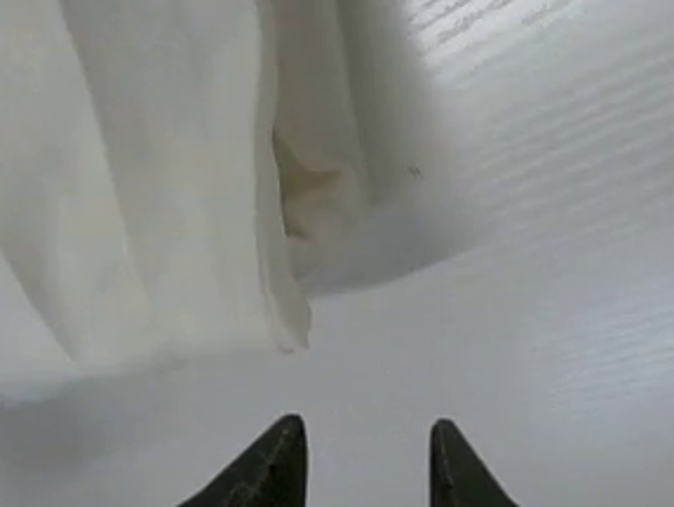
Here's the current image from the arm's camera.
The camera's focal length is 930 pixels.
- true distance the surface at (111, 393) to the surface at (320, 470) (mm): 101
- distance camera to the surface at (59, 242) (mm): 293
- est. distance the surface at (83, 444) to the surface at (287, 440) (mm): 303
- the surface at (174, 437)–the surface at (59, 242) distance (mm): 118
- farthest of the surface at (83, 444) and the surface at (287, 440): surface at (83, 444)
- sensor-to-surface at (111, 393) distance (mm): 388
